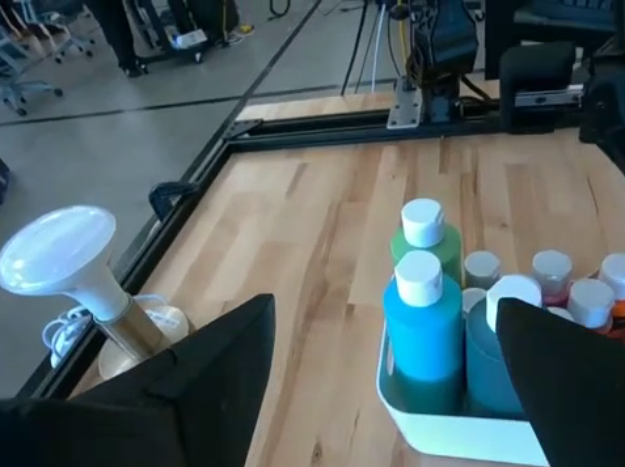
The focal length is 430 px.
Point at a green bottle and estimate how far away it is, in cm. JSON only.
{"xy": [427, 234], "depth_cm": 27.9}
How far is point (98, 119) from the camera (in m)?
3.322
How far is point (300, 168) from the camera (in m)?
0.667
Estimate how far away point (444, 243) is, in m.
0.291
